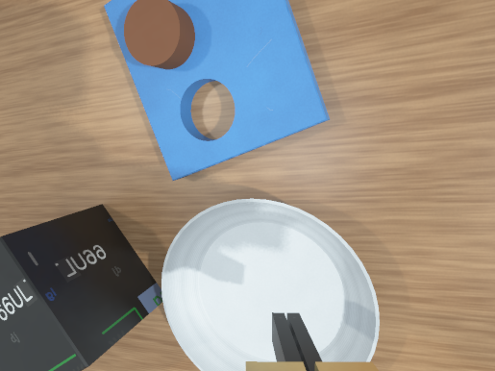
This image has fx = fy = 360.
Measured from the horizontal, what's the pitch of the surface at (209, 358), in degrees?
49 degrees
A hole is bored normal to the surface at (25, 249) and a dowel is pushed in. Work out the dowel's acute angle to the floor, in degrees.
0 degrees
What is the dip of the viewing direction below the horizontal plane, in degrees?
68 degrees
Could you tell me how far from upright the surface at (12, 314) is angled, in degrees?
90 degrees
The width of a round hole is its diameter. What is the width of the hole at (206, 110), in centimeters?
3 cm
